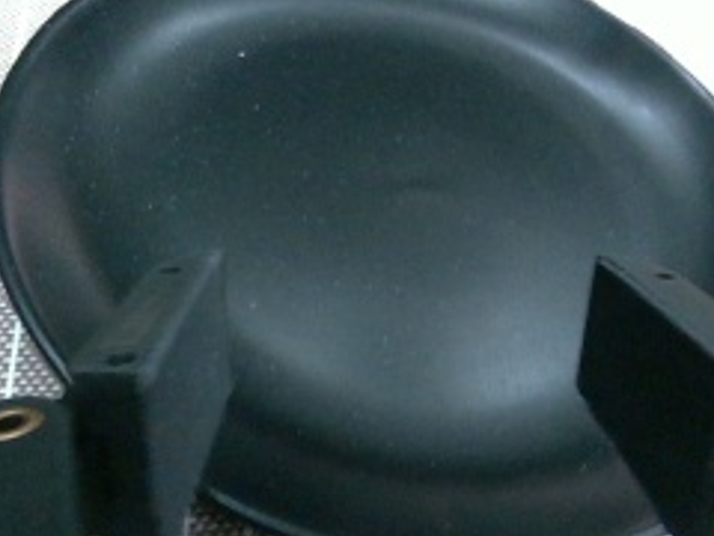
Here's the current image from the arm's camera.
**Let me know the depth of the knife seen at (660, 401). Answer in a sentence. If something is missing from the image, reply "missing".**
missing

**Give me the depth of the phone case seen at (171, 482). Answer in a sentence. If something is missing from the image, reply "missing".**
missing

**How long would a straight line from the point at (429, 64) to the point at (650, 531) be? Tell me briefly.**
Just about 159 millimeters.

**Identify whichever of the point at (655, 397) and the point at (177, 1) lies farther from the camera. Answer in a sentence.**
It's the point at (177, 1).

